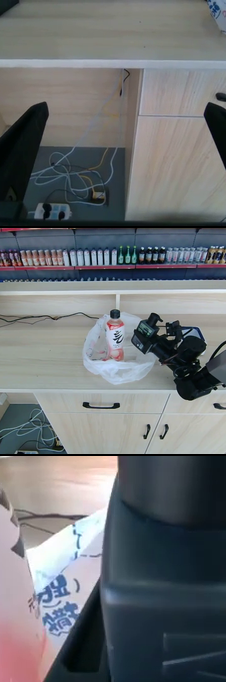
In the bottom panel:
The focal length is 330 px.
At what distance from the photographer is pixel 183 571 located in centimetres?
5.3

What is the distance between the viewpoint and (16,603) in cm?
14.5

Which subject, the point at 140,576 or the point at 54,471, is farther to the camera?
the point at 54,471

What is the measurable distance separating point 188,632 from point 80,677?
0.113 feet

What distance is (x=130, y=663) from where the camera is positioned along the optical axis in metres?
0.06

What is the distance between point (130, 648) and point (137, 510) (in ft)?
0.09

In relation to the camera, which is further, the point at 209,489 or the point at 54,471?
the point at 54,471

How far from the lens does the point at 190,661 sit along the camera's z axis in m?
0.06

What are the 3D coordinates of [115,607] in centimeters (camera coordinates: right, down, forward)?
(0.1, 0.6, 5.3)

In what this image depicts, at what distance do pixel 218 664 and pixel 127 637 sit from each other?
1.8 centimetres

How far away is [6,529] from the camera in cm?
14.2

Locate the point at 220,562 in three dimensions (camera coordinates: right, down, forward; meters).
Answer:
(0.018, -0.001, 0.054)

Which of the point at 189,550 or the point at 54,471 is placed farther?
the point at 54,471

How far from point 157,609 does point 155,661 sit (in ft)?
0.04

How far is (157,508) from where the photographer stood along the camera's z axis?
61 millimetres

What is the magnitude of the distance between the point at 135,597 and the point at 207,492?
0.074 feet

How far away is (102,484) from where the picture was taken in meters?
0.62

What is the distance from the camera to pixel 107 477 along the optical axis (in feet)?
1.99

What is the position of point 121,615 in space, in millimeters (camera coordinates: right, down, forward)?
(2, 8, 54)

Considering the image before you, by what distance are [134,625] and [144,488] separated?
0.03 m

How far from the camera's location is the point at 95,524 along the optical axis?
0.26 metres
